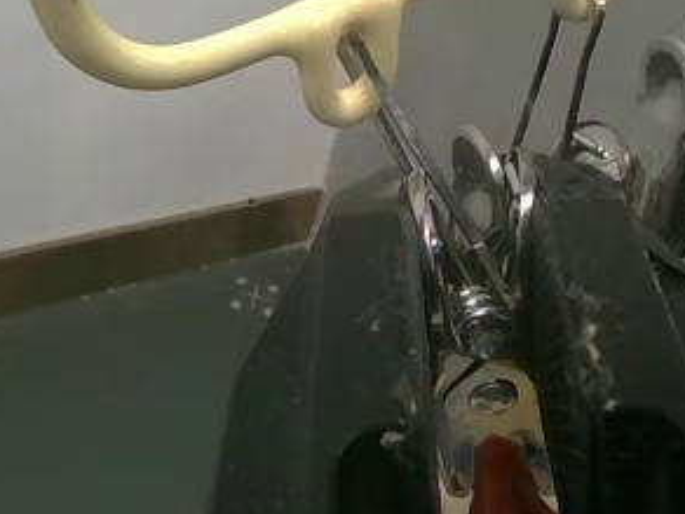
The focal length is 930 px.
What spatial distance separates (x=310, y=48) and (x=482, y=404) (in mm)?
43

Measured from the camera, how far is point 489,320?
92 millimetres

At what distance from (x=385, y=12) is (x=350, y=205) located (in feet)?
0.085

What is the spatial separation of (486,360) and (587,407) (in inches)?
1.11

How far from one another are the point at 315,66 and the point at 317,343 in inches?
1.54

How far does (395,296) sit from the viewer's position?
0.251ft

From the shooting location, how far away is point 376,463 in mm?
67

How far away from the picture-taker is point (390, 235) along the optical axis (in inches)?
3.30

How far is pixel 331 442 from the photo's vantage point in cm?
6.6

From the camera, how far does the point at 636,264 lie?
0.256ft

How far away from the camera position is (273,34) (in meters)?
0.099

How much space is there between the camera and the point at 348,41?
0.335 ft

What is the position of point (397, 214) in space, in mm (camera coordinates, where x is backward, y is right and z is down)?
(-87, 5, -4)

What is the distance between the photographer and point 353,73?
4.15 inches

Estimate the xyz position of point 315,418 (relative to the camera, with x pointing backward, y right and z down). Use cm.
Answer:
(-6.8, -0.2, 1.1)

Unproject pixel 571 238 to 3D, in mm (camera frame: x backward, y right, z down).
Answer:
(-81, 20, -2)
